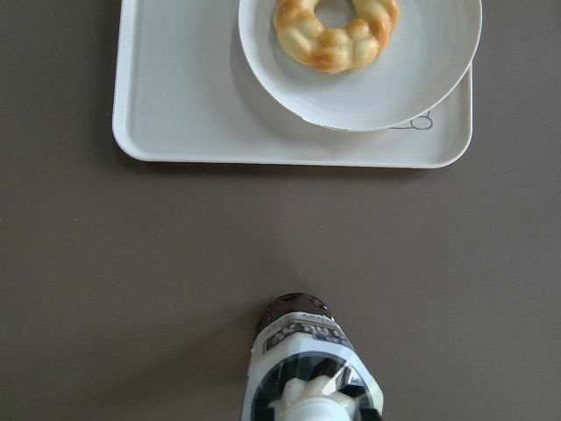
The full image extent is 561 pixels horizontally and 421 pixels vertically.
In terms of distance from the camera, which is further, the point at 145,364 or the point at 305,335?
the point at 145,364

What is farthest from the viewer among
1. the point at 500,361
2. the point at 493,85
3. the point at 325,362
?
the point at 493,85

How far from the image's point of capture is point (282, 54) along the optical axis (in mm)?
359

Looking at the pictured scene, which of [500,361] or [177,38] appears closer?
[500,361]

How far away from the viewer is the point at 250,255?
1.147 feet

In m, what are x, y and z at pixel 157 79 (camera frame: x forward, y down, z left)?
(0.366, -0.117, 0.112)

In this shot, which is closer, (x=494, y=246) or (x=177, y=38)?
(x=494, y=246)

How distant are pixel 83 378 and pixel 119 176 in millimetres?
176

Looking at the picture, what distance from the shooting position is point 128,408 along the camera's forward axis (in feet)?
1.12

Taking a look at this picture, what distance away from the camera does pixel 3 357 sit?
1.144ft

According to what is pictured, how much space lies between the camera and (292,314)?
0.24 metres

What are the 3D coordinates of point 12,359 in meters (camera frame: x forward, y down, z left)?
(0.348, 0.129, 0.232)

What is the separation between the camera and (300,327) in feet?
0.65

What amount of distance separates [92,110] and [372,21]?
257 mm

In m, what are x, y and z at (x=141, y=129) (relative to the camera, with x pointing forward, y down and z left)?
(0.362, -0.071, 0.125)

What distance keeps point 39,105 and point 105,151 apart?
0.250 ft

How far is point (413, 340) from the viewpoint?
338mm

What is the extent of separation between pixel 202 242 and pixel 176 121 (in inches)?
4.34

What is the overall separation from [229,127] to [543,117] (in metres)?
0.27

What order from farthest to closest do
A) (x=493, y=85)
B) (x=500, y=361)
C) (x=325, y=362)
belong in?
(x=493, y=85)
(x=500, y=361)
(x=325, y=362)

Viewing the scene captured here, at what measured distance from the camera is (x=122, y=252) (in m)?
0.35

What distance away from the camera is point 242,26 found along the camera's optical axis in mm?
343

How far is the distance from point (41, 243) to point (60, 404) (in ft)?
0.46
